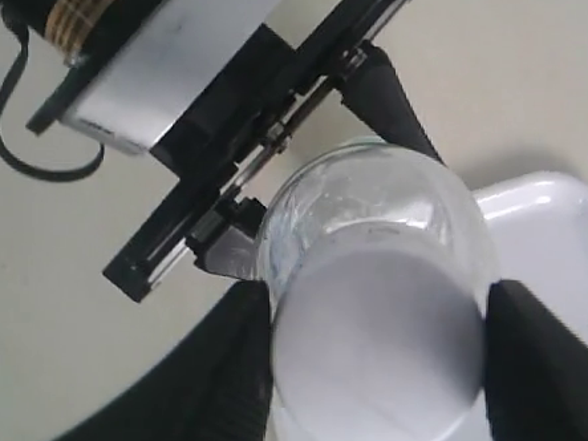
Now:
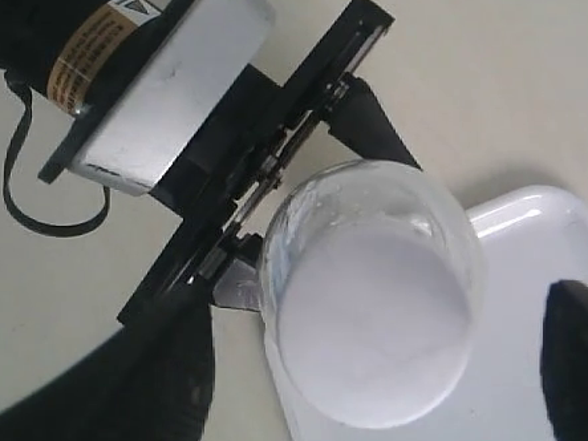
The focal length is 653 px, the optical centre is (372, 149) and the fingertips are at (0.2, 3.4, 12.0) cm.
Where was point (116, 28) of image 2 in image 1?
out of view
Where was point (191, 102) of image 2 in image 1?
[198, 61]
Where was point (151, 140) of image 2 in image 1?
[151, 98]
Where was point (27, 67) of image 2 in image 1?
[25, 4]
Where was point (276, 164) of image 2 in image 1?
[283, 131]
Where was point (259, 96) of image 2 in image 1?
[271, 58]
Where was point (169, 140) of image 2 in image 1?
[170, 100]
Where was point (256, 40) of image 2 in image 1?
out of view
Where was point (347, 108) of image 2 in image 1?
[363, 79]
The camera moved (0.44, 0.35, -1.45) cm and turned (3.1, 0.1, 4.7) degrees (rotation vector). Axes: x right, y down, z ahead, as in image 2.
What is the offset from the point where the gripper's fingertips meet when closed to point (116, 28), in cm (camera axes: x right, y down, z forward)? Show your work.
In image 1: out of view, so can't triangulate
Depth by eye ≈ 24.5 cm
Right of the camera = (x - centre x) × depth / focal length = (116 - 372) × 24.5 / 653 = -9.6 cm
Down from the camera = (y - centre y) × depth / focal length = (28 - 149) × 24.5 / 653 = -4.5 cm
Offset = (right, down, depth) - fingertips = (-9.6, -4.5, 24.5) - (0.2, 3.4, 12.0) = (-9.8, -7.9, 12.5) cm
Between the fingers? no
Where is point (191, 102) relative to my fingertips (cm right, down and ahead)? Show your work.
In image 1: (198, 61)
Lens distortion: small
Without the rotation = (198, 61) rotated by (-3.1, -0.1, -4.7) degrees = (193, 111)
Disparity in y = 111 - 102 = 9 px, too small to triangulate
Depth by eye ≈ 18.6 cm
Right of the camera = (x - centre x) × depth / focal length = (191 - 372) × 18.6 / 653 = -5.2 cm
Down from the camera = (y - centre y) × depth / focal length = (102 - 149) × 18.6 / 653 = -1.3 cm
Offset = (right, down, depth) - fingertips = (-5.2, -1.3, 18.6) - (0.2, 3.4, 12.0) = (-5.4, -4.7, 6.6) cm
Between the fingers? no
